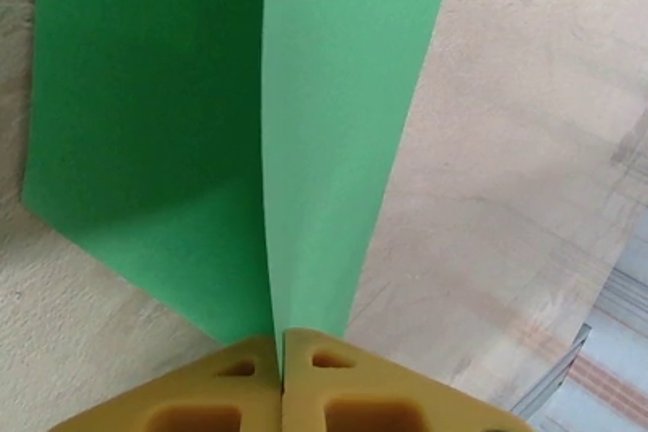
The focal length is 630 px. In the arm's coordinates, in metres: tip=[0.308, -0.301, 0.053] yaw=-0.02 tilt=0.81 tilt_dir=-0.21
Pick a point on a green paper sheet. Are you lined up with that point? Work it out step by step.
Green paper sheet: pixel (224, 81)
Spot straight below the gripper: (240, 326)
Offset right in the picture ≈ 0.005 m (as if seen from straight overhead; perspective puts the point's pixel left of the landing spot)
Offset up in the picture ≈ 0.039 m
Picture right, in the arm's axes = (cos(yaw), sin(yaw)) = (cos(-0.02), sin(-0.02)) = (1.000, -0.020)
Picture up, in the arm's axes = (-sin(yaw), cos(yaw)) = (0.020, 1.000)
Move = offset right × picture right + offset up × picture up = 0.005 × (1.000, -0.020) + 0.039 × (0.020, 1.000) = (0.006, 0.039) m
Target = tip + move = (0.308, -0.301) + (0.006, 0.039) = (0.314, -0.262) m
Length of the move = √(0.006² + 0.039²) = 0.039 m
Lined up (within 0.02 m)? 0.039 ≥ 0.02, so no
